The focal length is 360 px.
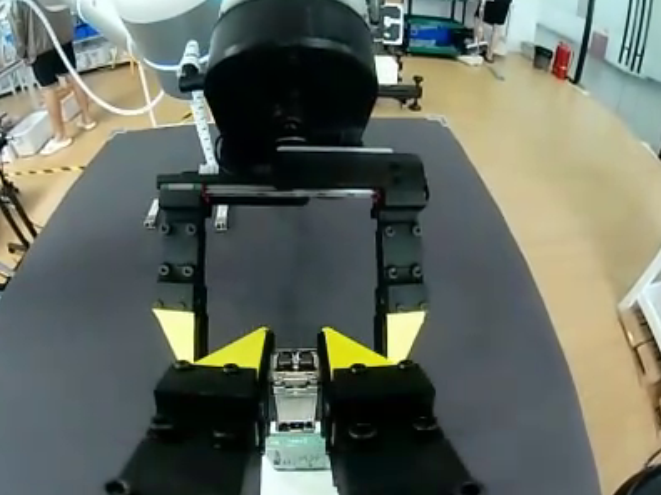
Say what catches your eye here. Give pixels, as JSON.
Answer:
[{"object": "optical module", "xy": [297, 392]}]

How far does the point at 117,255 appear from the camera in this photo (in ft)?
1.285

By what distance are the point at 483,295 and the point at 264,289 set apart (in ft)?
0.772

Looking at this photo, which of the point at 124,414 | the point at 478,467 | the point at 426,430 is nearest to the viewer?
the point at 426,430

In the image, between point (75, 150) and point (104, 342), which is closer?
point (104, 342)

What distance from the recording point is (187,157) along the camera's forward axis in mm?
539

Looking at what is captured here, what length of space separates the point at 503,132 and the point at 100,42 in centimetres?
436.8

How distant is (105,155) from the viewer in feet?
1.832

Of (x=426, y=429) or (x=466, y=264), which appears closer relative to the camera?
(x=426, y=429)

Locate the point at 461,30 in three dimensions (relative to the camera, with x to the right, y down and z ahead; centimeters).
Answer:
(147.3, -229.4, 310.0)

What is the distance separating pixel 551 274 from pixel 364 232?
127.9 centimetres

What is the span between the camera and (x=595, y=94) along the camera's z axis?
115.04 inches

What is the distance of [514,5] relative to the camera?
10.370 ft

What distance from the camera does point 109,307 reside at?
338 millimetres

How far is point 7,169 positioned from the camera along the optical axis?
1902 mm

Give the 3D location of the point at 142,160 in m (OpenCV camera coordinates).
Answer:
(-0.326, -0.145, 0.538)

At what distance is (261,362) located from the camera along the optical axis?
95mm

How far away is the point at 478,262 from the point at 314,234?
199 mm
